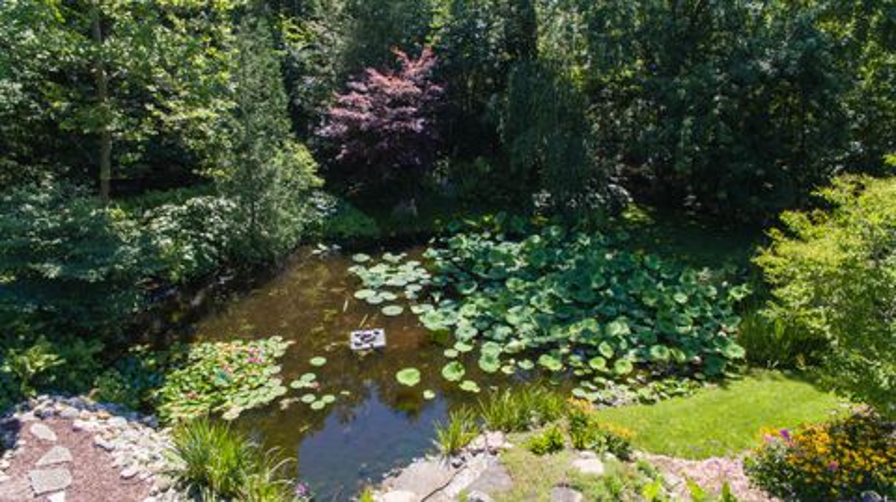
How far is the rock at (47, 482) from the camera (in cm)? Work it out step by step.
Endpoints: (30, 483), (71, 474)
Physical size ≈ 36.1 cm
Apparent size = √((71 − 30)² + (483 − 474)²) = 42 px
Focal length ≈ 620 px
Depth = focal length × physical size / apparent size = 620 × 36.1 / 42 = 532.9 cm
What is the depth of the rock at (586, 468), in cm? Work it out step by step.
Endpoints: (573, 466), (604, 466)
Physical size ≈ 26.5 cm
Apparent size = 604 − 573 = 31 px
Depth = focal length × physical size / apparent size = 620 × 26.5 / 31 = 530.0 cm
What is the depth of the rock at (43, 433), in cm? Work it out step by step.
Endpoints: (28, 429), (56, 436)
Physical size ≈ 26.8 cm
Apparent size = √((56 − 28)² + (436 − 429)²) = 29 px
Depth = focal length × physical size / apparent size = 620 × 26.8 / 29 = 573.0 cm
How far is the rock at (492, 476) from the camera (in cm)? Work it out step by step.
Endpoints: (470, 485), (511, 485)
Physical size ≈ 34.9 cm
Apparent size = 511 − 470 = 41 px
Depth = focal length × physical size / apparent size = 620 × 34.9 / 41 = 527.8 cm
